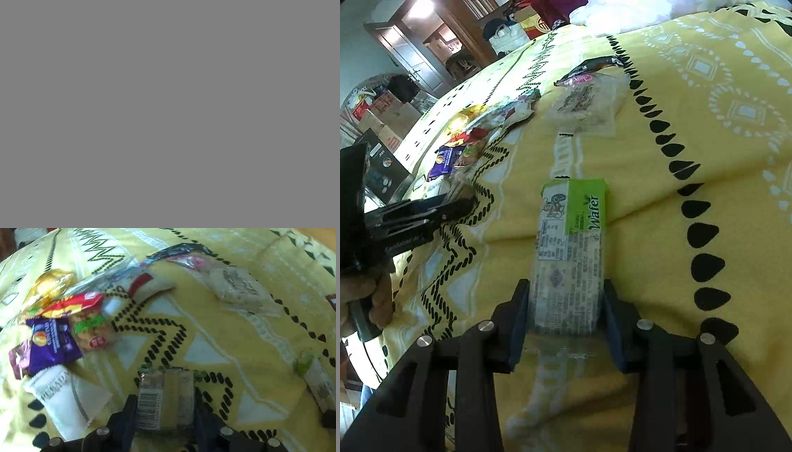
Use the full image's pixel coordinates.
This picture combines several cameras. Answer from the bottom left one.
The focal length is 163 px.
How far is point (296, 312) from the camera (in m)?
0.179
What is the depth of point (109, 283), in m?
0.185
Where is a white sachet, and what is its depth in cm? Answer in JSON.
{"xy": [63, 394], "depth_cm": 10.7}
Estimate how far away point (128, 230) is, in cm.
36.0
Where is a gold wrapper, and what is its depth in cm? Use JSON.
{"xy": [50, 282], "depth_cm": 14.3}
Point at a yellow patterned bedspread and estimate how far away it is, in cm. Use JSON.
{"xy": [257, 341], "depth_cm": 14.7}
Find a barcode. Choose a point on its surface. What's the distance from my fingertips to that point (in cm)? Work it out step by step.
Where the fingertips would meet: at (161, 403), depth ~ 13.1 cm
Barcode: at (149, 410), depth ~ 9.9 cm
Ahead = object depth - fingertip depth = 9.9 - 13.1 = -3.2 cm
Right of the fingertips ~ -0.8 cm
Down from the fingertips ~ -0.4 cm
Straight-line distance = sqrt(ahead**2 + right**2 + down**2) = sqrt((-3.2)**2 + (-0.8)**2 + (-0.4)**2) = 3.3 cm
